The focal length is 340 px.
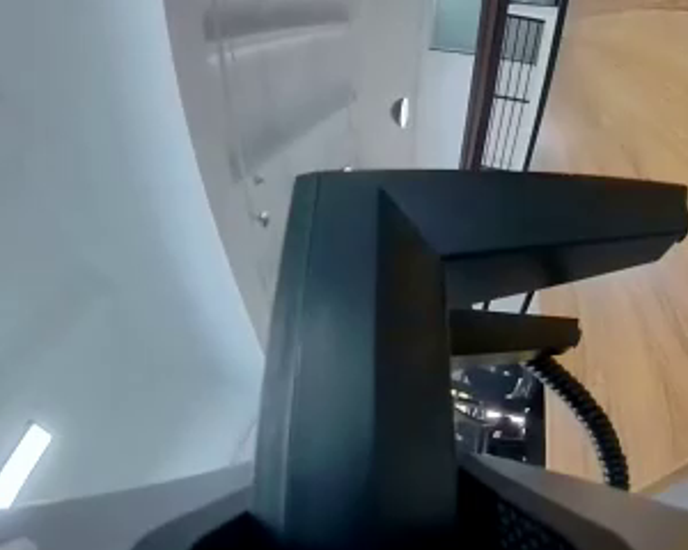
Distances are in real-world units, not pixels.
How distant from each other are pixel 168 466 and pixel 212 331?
1269 mm

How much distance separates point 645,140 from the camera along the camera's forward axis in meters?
0.29

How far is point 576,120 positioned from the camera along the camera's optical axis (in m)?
0.56

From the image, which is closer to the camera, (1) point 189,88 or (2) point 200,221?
(1) point 189,88

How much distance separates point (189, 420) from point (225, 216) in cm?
208.1

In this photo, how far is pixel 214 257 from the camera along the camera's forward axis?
200.1cm

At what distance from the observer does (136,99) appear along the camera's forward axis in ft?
4.87

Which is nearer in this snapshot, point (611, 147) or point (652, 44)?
point (652, 44)

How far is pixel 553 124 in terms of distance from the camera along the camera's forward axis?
73.3cm

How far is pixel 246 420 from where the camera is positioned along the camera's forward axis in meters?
2.90

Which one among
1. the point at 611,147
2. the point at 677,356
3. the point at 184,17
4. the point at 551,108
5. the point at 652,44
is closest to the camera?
the point at 677,356

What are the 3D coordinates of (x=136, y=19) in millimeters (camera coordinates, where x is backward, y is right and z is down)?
(-1197, -901, -1077)

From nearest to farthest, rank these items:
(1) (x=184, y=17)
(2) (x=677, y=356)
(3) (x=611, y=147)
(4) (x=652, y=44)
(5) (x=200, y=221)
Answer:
(2) (x=677, y=356)
(4) (x=652, y=44)
(3) (x=611, y=147)
(1) (x=184, y=17)
(5) (x=200, y=221)

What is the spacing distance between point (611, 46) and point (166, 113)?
1.67 m

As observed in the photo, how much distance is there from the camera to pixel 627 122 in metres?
0.34

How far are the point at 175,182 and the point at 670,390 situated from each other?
1.99 meters

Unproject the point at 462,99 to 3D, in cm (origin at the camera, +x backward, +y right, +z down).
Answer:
(-520.6, 189.6, -294.3)

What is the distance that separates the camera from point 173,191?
1.78 metres

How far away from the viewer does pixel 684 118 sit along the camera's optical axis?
8.48 inches

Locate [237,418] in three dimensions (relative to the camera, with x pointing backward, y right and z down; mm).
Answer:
(-2912, -967, 1260)

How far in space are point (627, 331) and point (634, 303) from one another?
0.03 m

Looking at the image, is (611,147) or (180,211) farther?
(180,211)

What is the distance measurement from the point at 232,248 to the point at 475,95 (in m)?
1.50
